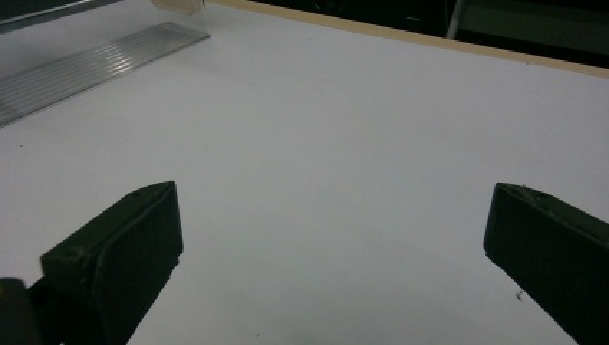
3100 millimetres: is pixel column 526, row 25 farther than that from the camera?
A. No B. Yes
Answer: A.
Which is at a greater distance from the camera, pixel column 211, row 256 or pixel column 197, row 108?
A. pixel column 211, row 256 B. pixel column 197, row 108
Answer: B.
what is distance of pixel column 470, row 265 to the camera
A. 87 millimetres B. 47 millimetres C. 164 millimetres
Answer: C.
So how far away from us is pixel column 368, row 79 in this picture?
A. 179 millimetres B. 311 millimetres
Answer: B.
which one is more distant pixel column 122, row 282 or pixel column 493, row 101
A. pixel column 493, row 101 B. pixel column 122, row 282
Answer: A.
Say how far pixel column 122, row 282 is from pixel column 526, row 25.
A. 1747 millimetres B. 959 millimetres C. 3182 millimetres D. 527 millimetres
Answer: A.
Any idea how far pixel column 368, row 79 is from pixel column 211, row 256?
A. 228 millimetres B. 113 millimetres
Answer: A.
